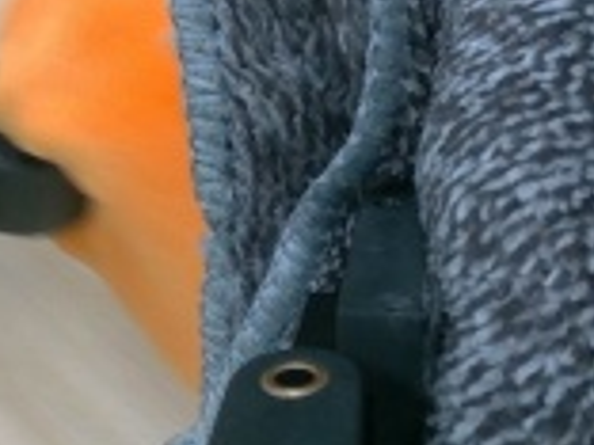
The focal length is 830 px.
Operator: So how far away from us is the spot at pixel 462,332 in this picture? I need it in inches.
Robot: 2.8
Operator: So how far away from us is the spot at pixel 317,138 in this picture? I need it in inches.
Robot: 3.6
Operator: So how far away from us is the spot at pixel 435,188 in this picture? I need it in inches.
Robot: 3.1
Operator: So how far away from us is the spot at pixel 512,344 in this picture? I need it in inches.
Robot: 2.7
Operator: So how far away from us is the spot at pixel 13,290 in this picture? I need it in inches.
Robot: 10.5
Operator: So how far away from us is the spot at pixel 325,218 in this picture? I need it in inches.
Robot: 3.6
